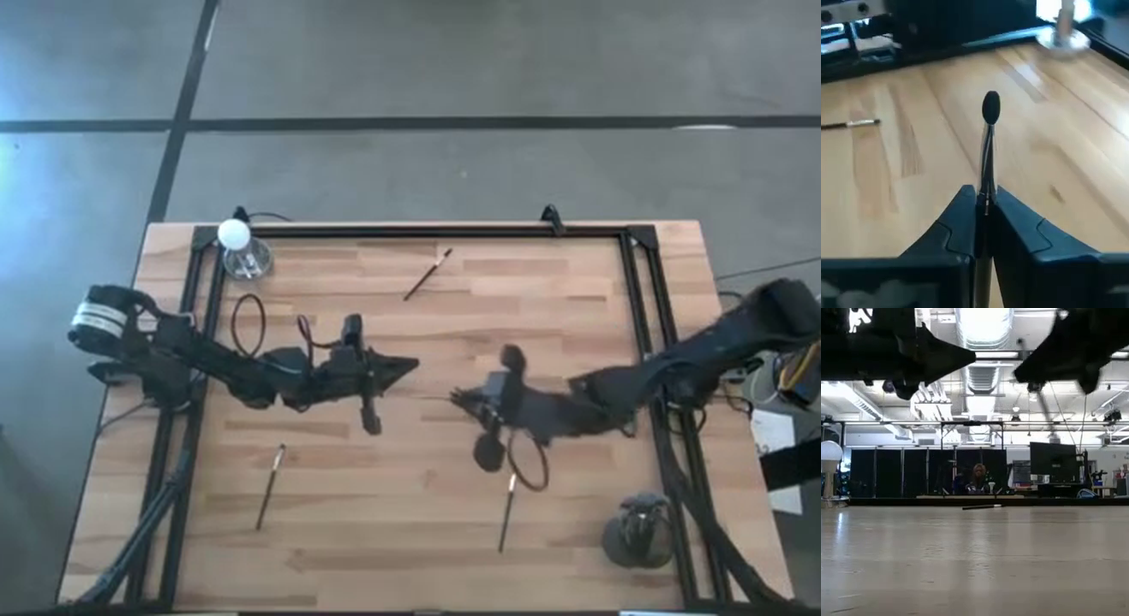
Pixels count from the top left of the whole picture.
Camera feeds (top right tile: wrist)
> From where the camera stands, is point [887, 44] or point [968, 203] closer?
It looks like point [968, 203] is nearer.
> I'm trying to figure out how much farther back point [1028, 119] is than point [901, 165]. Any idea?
I'd say 6.6 cm.
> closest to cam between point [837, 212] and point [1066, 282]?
Looks like point [1066, 282].
